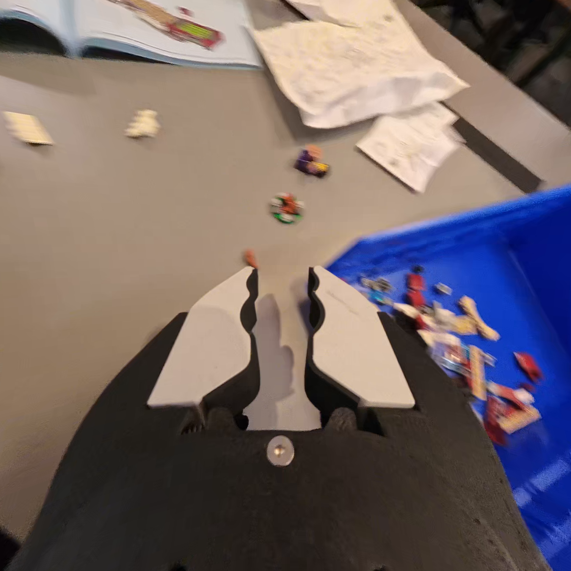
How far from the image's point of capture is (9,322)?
0.593 feet

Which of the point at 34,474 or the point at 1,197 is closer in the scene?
the point at 34,474

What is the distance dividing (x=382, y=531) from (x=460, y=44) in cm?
60.4

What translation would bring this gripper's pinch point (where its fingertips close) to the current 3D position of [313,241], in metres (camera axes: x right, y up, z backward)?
(0.030, 0.037, -0.105)

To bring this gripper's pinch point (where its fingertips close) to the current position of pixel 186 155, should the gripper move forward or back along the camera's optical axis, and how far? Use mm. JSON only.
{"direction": "forward", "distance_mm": 97}

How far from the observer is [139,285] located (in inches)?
8.10

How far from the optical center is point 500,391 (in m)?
0.242

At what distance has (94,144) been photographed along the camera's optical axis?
225mm

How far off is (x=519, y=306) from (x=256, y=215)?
0.320 meters

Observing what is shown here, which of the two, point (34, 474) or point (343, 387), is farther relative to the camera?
point (34, 474)

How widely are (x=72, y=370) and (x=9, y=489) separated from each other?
0.078 metres

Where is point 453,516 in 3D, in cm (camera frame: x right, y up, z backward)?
(2.9, -4.0, -4.1)

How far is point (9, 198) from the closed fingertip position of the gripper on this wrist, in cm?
24.4

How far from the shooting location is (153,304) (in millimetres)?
205

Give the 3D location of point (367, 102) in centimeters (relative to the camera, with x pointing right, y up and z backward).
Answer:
(8.7, 19.5, -25.5)

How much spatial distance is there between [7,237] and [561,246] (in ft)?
1.735

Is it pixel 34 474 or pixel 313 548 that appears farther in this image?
pixel 34 474

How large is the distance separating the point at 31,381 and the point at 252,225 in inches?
8.32

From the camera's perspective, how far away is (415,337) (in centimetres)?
23.6

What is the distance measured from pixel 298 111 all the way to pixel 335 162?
7.6cm

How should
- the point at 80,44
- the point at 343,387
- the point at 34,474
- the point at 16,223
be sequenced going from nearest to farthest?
the point at 343,387
the point at 34,474
the point at 16,223
the point at 80,44

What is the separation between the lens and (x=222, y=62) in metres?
0.271

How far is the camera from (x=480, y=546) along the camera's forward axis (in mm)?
38

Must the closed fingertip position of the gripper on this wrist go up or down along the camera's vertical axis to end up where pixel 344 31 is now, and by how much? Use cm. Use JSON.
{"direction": "up", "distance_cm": 33.1}

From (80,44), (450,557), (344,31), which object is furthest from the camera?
(344,31)

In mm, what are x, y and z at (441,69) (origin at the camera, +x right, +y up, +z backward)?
(177, 246, -272)

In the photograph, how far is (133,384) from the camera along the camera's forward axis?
0.067 m
